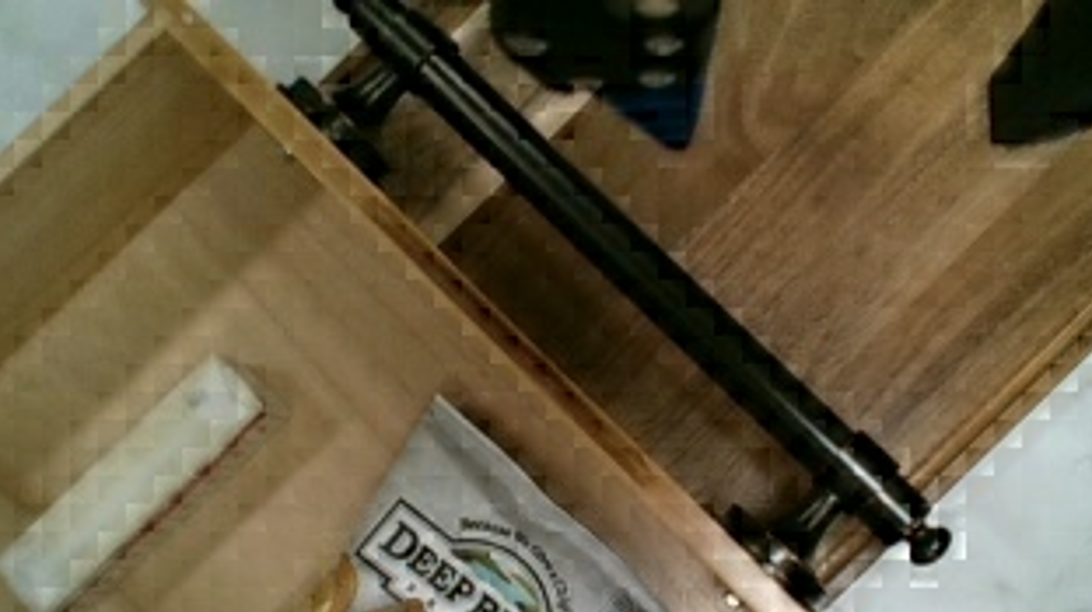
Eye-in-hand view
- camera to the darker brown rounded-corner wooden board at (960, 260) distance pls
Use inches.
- 17.7 in
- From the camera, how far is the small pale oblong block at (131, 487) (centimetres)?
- 40.8 cm
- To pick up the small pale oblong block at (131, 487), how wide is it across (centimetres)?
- 2.9 cm
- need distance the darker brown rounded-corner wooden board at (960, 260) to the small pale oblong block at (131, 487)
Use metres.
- 0.340 m
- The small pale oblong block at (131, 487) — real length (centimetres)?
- 11.7 cm
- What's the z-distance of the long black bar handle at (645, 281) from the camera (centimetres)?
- 38.6 cm
